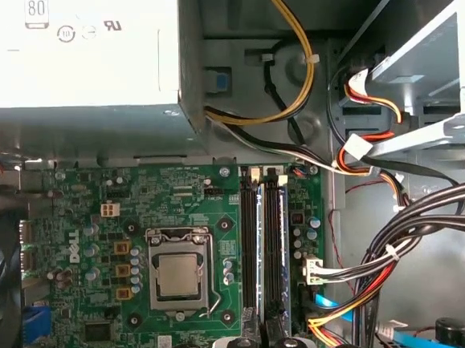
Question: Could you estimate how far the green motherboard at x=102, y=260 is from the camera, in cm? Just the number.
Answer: 25.6

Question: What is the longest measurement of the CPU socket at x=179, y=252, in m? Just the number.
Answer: 0.067

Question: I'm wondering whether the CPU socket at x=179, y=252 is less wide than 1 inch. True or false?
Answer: False.

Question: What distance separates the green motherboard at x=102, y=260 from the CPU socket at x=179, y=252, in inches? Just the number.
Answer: 2.5

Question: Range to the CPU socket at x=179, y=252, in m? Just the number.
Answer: 0.254

